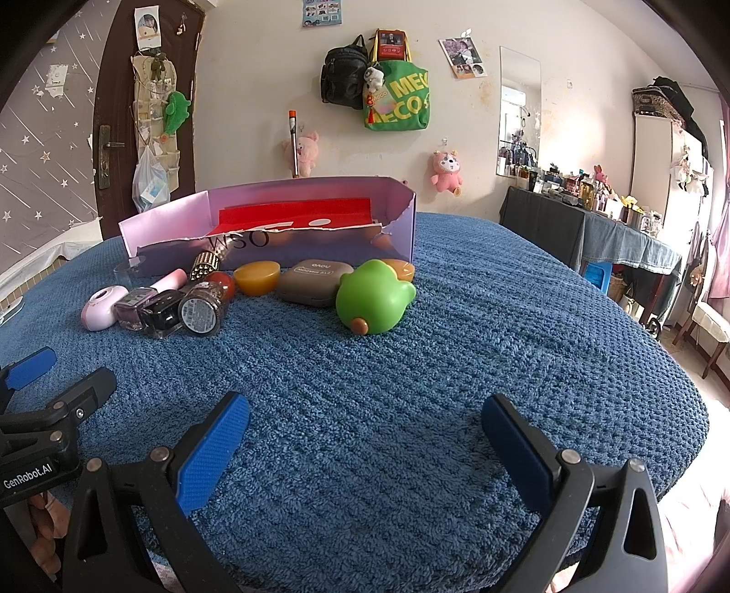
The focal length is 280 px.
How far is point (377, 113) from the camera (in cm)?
104.3
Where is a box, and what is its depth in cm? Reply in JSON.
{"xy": [176, 246], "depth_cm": 21.2}
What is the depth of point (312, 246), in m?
0.229
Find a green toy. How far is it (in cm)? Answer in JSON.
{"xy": [371, 301], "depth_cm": 14.8}
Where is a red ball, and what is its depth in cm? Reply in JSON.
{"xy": [216, 277], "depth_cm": 17.7}
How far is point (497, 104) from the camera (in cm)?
110.0
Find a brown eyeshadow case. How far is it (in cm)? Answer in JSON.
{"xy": [310, 283], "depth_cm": 18.0}
